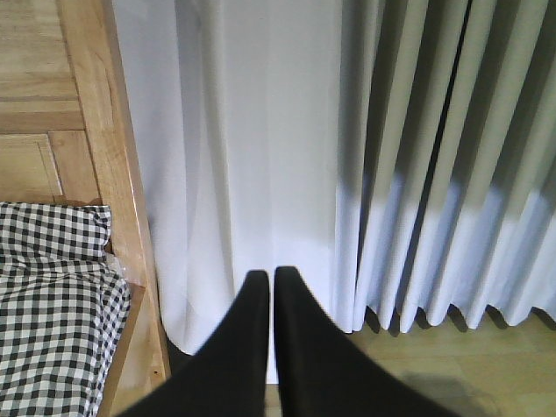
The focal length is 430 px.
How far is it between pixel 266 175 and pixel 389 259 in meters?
0.497

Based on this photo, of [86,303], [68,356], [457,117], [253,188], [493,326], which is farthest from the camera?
[493,326]

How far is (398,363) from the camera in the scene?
120.2cm

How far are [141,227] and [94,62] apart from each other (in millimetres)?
321

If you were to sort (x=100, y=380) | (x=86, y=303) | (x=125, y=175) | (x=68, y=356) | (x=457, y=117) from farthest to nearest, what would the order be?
(x=457, y=117), (x=125, y=175), (x=86, y=303), (x=100, y=380), (x=68, y=356)

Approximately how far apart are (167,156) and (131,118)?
0.129 meters

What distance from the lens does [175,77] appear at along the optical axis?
0.843 meters

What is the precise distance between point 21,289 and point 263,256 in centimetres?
46.9

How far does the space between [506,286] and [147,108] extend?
3.445ft

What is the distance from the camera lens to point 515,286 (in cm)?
122.1

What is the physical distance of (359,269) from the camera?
1191 millimetres

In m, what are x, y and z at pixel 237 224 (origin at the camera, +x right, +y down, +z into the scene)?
(-0.084, 0.034, 0.896)

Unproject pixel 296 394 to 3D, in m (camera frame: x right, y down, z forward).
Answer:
(0.003, 0.029, 0.070)

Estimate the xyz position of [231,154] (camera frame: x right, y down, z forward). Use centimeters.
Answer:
(-8.8, -10.4, 83.4)

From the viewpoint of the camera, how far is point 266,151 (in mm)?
886

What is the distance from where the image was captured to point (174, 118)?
34.38 inches

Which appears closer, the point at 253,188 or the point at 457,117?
the point at 253,188

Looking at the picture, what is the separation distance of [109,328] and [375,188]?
662mm

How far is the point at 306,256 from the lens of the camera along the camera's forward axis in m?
0.993

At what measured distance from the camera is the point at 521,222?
1190 millimetres

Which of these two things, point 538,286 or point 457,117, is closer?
point 457,117

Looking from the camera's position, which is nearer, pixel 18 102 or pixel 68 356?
pixel 68 356

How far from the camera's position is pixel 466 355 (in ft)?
4.040
